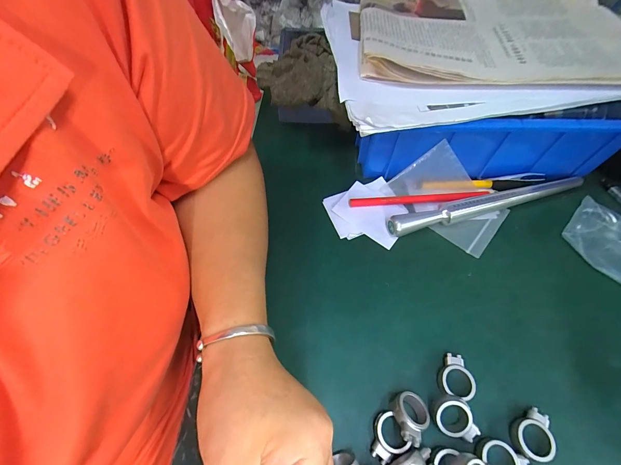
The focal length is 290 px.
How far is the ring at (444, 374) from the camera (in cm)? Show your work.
Edges: (460, 354), (460, 399)
Real size ≈ 3.5 cm
Apparent size = 399 − 354 = 45 px
Distance from the camera = focal length × real size / apparent size = 290 × 3.5 / 45 = 22.6 cm
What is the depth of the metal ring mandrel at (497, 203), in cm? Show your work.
Edges: (387, 228), (582, 179)
Real size ≈ 21.7 cm
Apparent size = √((582 − 387)² + (228 − 179)²) = 201 px
Distance from the camera = focal length × real size / apparent size = 290 × 21.7 / 201 = 31.3 cm
